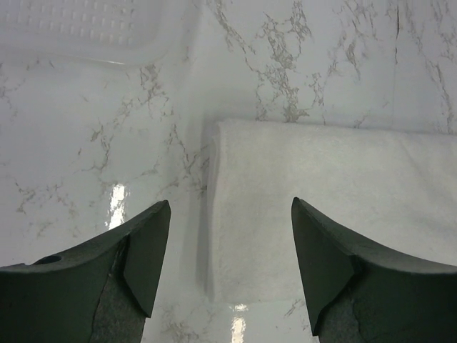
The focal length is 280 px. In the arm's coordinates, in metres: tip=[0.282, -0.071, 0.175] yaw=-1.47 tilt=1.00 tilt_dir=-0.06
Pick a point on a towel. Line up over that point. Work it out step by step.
Towel: at (384, 184)
Where the gripper would land: (195, 204)
Error right in the picture ~ 0.233 m
Error up in the picture ~ 0.024 m
Picture right, in the arm's axes = (cos(yaw), sin(yaw)) = (cos(-1.47), sin(-1.47)) = (0.101, -0.995)
Picture up, in the arm's axes = (-sin(yaw), cos(yaw)) = (0.995, 0.101)
Move = error right * picture right + error up * picture up = 0.233 * (0.101, -0.995) + 0.024 * (0.995, 0.101) = (0.047, -0.229) m
Target = tip + move = (0.282, -0.071) + (0.047, -0.229) = (0.329, -0.300) m
Distance to move = sqrt(0.047**2 + (-0.229)**2) = 0.234 m
Lined up before the move (within 0.02 m)? 0.234 >= 0.02, so no
